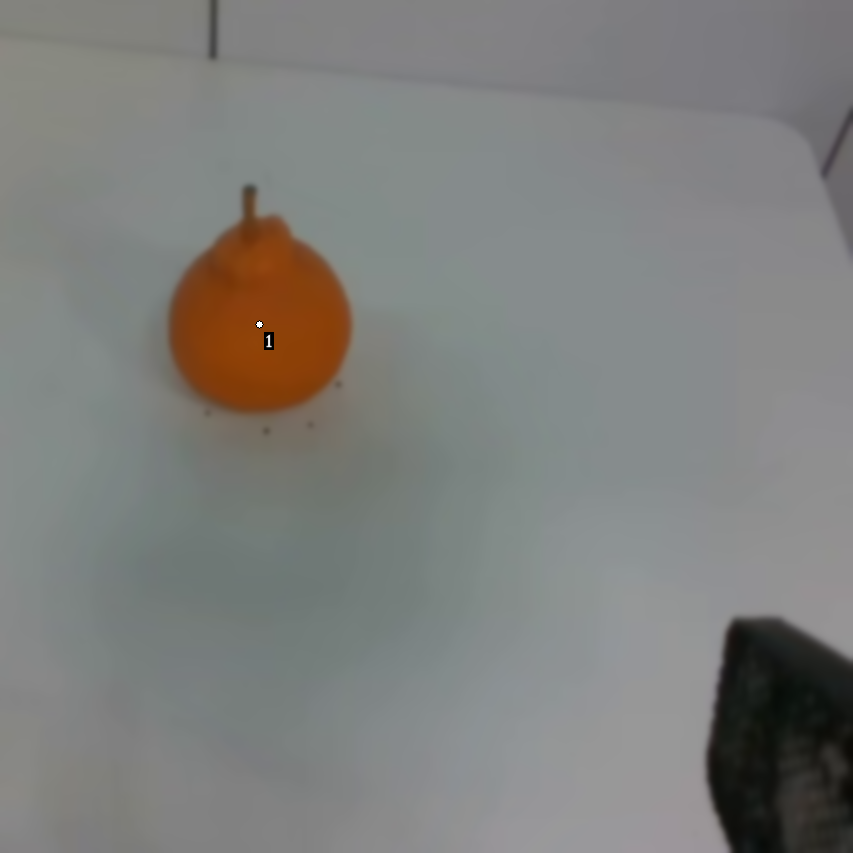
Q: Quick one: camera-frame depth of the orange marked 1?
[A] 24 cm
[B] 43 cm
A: B
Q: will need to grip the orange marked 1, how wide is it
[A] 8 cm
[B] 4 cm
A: A
